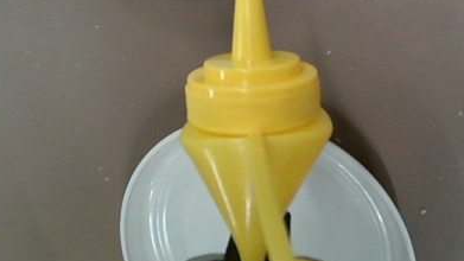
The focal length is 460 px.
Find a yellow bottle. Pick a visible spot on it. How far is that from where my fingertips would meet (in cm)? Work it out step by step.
Where the fingertips would meet: pixel (265, 239), depth: about 16.4 cm
Yellow bottle: pixel (258, 129), depth: about 13.0 cm
Forward = object depth - fingertip depth = 13.0 - 16.4 = -3.4 cm
Right of the fingertips: about 0.0 cm
Down from the fingertips: about -4.3 cm
Straight-line distance = sqrt(forward^2 + right^2 + down^2) = sqrt((-3.4)^2 + 0.0^2 + (-4.3)^2) = 5.5 cm
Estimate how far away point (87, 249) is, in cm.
36.4
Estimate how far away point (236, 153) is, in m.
0.13
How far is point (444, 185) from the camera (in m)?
0.27
